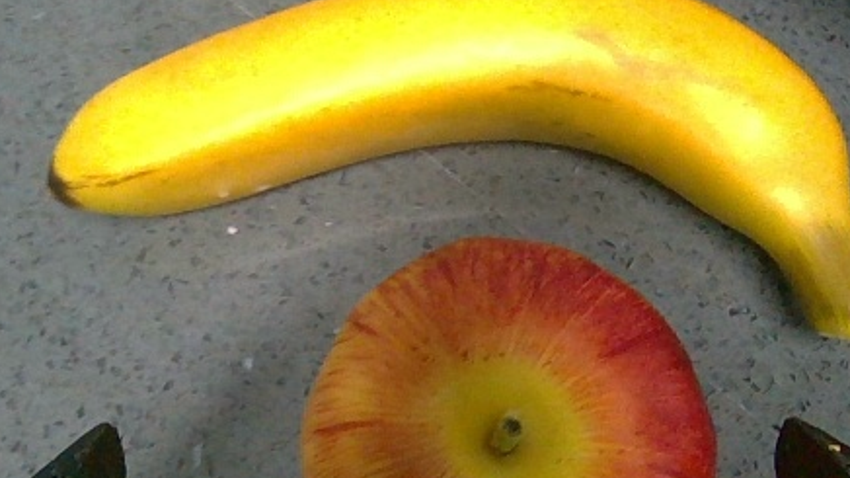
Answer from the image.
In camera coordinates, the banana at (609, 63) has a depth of 168 millimeters.
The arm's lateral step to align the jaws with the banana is 45 millimeters right.
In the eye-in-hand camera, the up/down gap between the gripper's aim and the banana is 24 millimeters up.
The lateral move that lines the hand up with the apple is 12 millimeters right.
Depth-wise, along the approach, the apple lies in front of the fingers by 6 millimeters.
